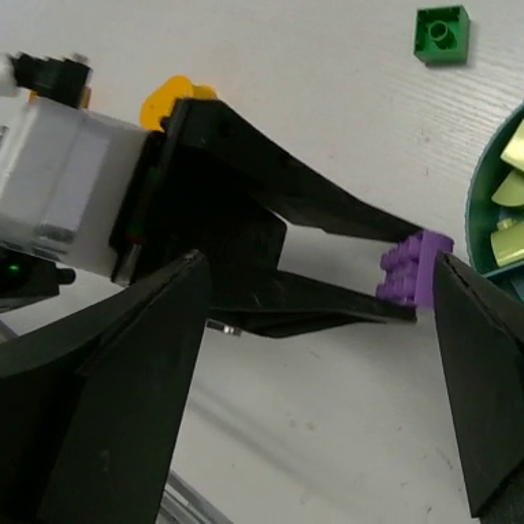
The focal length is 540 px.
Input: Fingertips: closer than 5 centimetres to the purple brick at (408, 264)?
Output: no
